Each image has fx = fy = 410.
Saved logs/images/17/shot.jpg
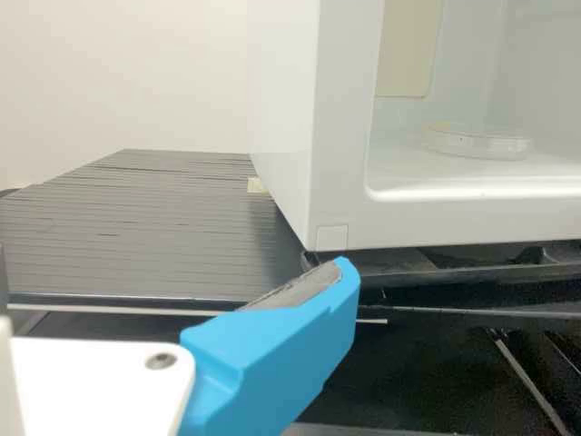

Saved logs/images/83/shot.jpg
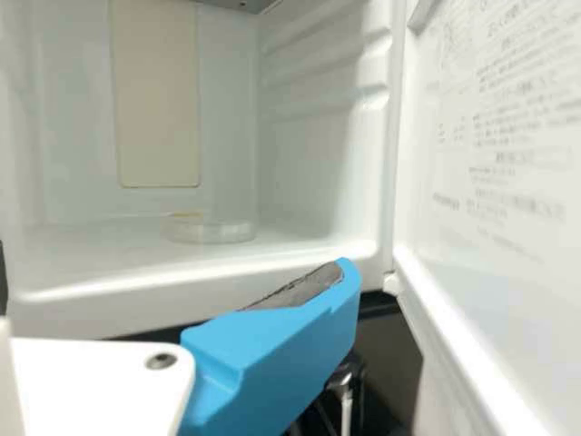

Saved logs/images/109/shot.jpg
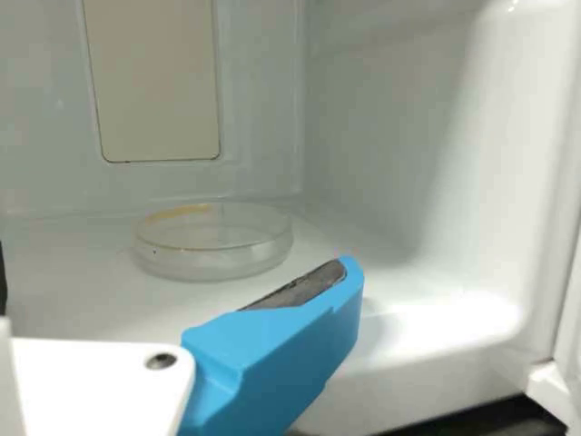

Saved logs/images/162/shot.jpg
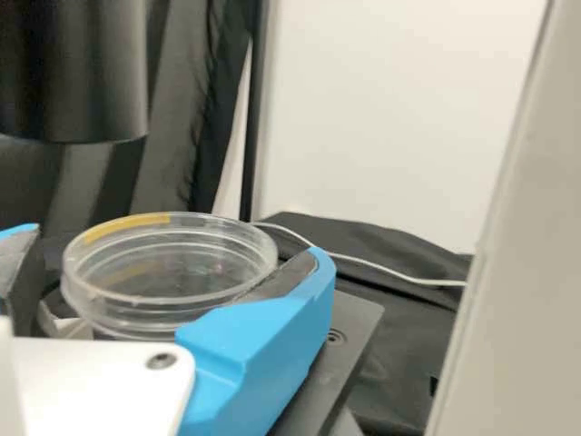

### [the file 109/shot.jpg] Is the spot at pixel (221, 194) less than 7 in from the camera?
no

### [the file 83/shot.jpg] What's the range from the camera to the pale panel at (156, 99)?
Roughly 19.3 in from the viewpoint.

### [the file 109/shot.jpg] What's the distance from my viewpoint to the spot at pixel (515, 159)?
I'd say 6.3 in.

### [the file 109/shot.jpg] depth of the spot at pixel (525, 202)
6.1 in.

